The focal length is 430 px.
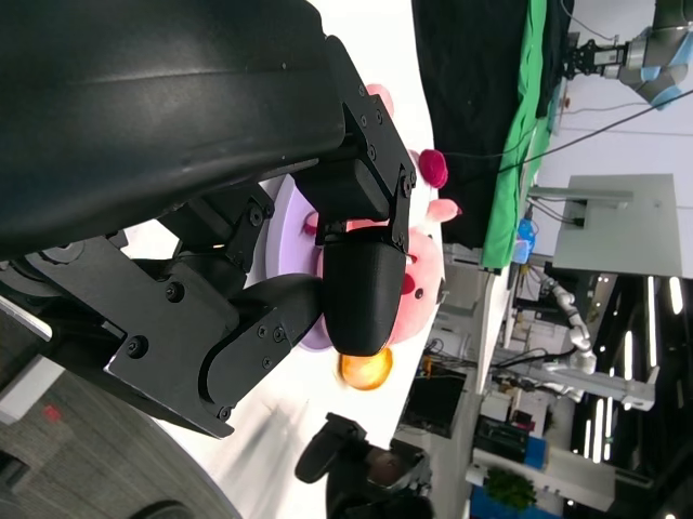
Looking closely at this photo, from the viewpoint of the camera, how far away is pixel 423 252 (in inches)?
14.63

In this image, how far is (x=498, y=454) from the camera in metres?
5.113

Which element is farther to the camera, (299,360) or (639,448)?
(639,448)

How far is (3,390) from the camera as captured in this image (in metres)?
0.814

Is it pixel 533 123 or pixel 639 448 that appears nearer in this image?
pixel 533 123

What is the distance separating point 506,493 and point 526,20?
5.460 meters

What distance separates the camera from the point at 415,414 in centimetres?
252.4

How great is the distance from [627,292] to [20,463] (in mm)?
5707

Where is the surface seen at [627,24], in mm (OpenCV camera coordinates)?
(988, -848, 1527)

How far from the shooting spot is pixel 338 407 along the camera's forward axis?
0.510 meters

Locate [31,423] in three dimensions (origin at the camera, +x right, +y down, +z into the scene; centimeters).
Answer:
(-66.0, 33.8, 87.6)

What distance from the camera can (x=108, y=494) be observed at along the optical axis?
3.492 ft

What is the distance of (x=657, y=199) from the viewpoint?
1.396m

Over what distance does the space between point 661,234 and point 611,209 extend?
172 millimetres

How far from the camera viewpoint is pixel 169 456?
1.226 meters

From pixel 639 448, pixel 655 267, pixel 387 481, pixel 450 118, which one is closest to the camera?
pixel 387 481

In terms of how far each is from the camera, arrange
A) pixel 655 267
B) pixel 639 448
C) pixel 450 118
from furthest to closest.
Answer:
pixel 639 448 → pixel 655 267 → pixel 450 118

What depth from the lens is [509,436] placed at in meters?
5.118

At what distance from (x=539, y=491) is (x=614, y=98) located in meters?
4.768

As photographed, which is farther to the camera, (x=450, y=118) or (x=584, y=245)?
(x=584, y=245)

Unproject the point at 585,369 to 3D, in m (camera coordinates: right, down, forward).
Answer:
(1.182, 0.558, 2.163)

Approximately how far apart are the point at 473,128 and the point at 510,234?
29.1 centimetres

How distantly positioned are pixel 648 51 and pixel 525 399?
494.5 cm
